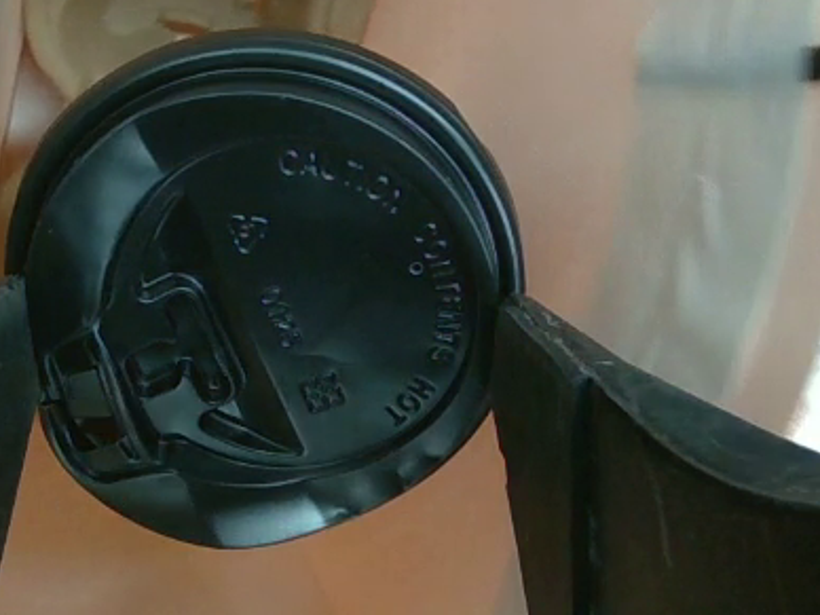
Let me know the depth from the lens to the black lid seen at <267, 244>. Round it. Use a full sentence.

From the viewpoint of this photo, the black lid seen at <267, 244> is 5 inches away.

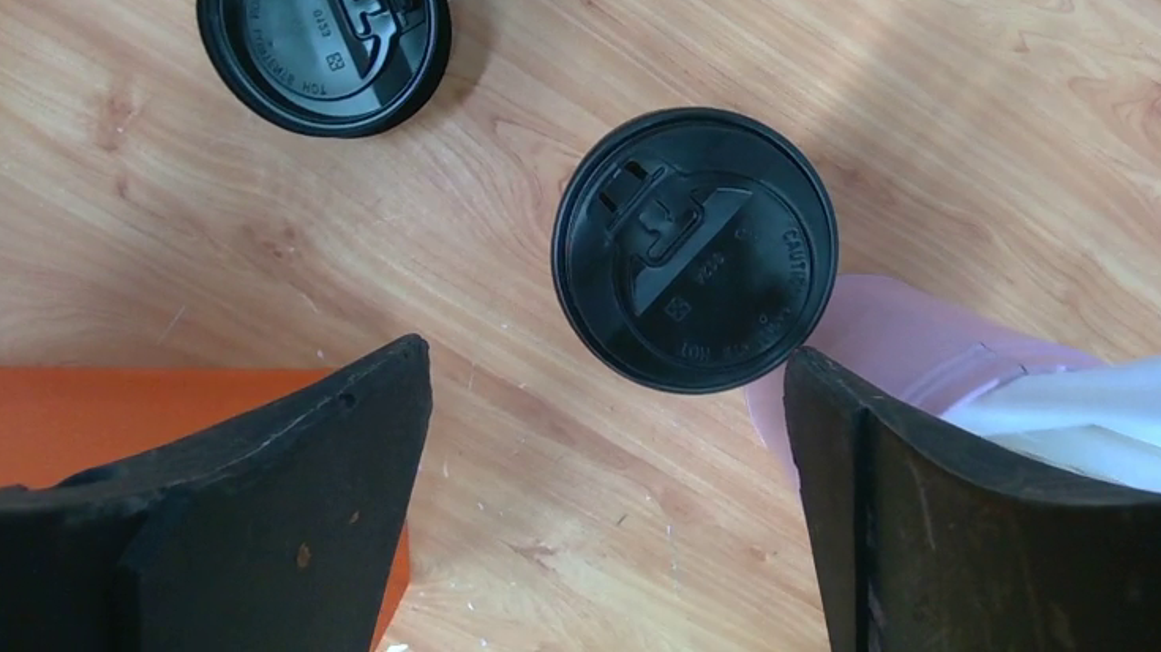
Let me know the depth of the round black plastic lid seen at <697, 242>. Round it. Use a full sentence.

From the viewpoint of this photo, the round black plastic lid seen at <697, 242> is 8 inches away.

